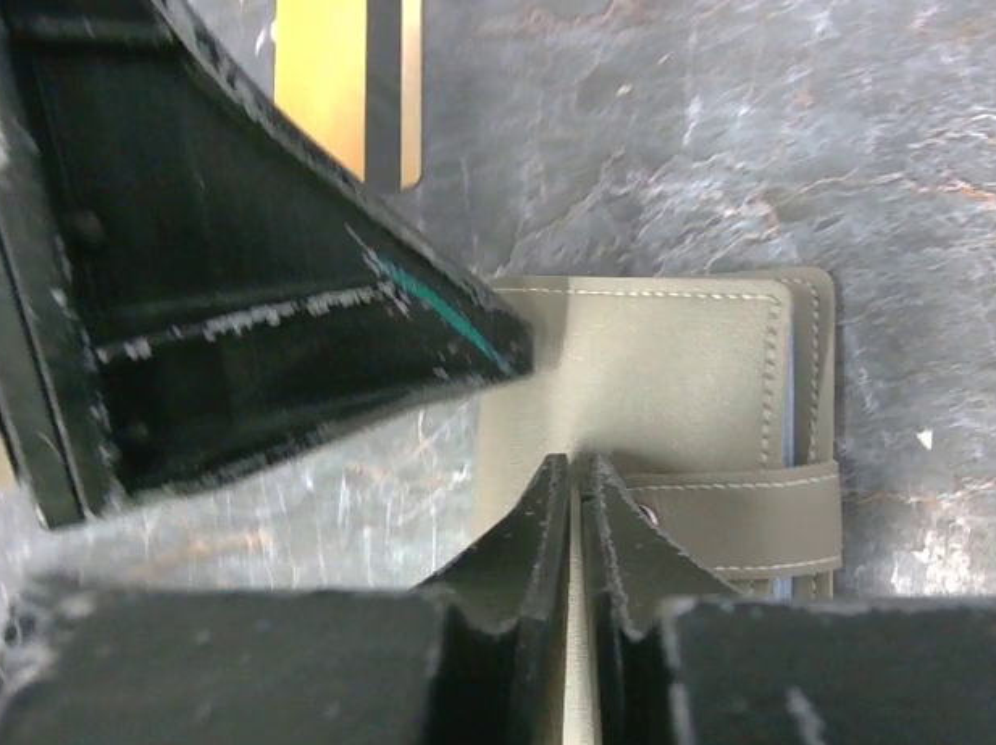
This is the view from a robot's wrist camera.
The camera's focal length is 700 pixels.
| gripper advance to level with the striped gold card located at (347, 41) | 13.1 centimetres |
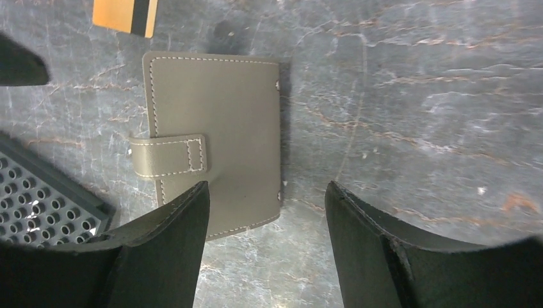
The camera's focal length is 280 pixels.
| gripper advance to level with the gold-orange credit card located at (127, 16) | 12.7 centimetres |
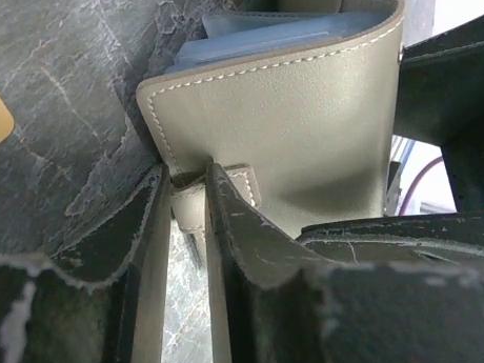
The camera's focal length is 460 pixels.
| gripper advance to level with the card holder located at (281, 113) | 0.7 centimetres |
